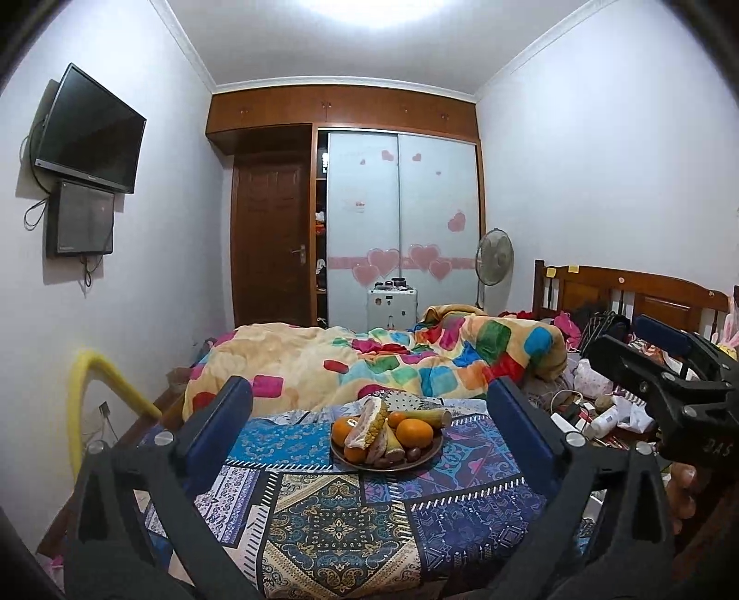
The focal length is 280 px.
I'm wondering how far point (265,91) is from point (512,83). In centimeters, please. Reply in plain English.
roughly 214 centimetres

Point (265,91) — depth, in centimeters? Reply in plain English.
Point (265,91) sits about 195 centimetres away.

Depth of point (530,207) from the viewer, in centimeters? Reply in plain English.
That's 176 centimetres.

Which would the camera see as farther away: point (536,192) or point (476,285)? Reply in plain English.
Point (476,285).

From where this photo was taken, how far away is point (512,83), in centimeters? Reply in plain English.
Point (512,83) sits about 159 centimetres away.

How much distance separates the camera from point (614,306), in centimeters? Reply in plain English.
Looks like 110 centimetres.

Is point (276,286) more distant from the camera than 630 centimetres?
Nope

